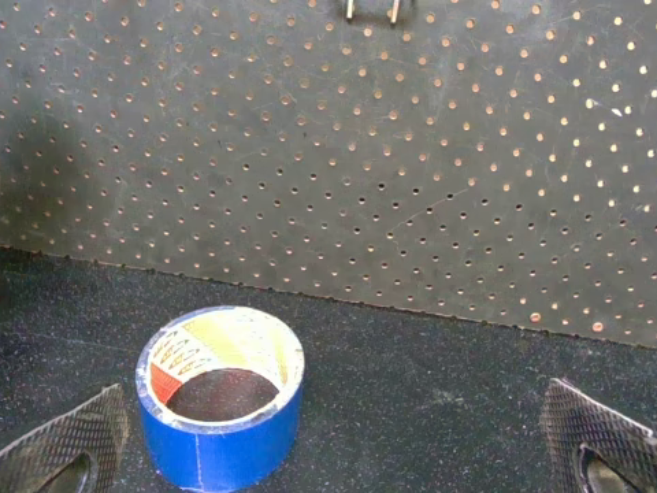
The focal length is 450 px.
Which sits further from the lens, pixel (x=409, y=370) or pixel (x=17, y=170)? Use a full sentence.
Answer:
Of the pair pixel (x=17, y=170) and pixel (x=409, y=370), the one farther out is pixel (x=17, y=170).
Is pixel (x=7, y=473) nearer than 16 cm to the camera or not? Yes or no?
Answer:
Yes.
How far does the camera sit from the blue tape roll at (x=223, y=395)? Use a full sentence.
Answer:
Looking through the camera, the blue tape roll at (x=223, y=395) is about 28.2 cm away.
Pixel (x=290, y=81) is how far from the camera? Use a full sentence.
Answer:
Pixel (x=290, y=81) sits 31.3 cm from the camera.
